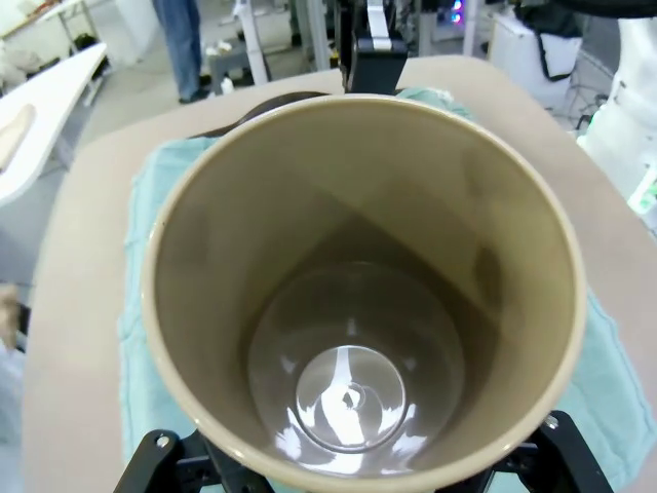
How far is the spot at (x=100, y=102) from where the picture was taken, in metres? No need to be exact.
Its depth is about 2.40 m.
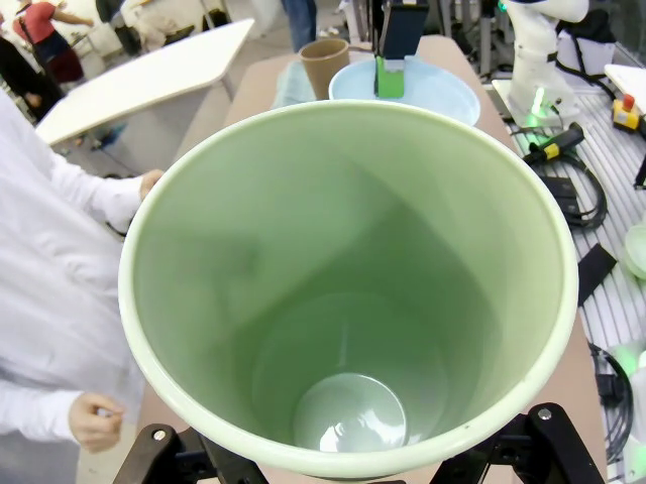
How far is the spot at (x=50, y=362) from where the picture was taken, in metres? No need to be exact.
Its depth is about 0.39 m.
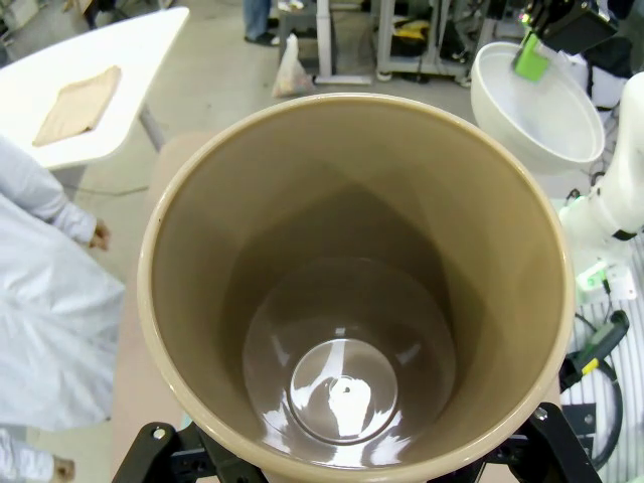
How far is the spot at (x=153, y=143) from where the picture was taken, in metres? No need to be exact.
Its depth is about 0.91 m.
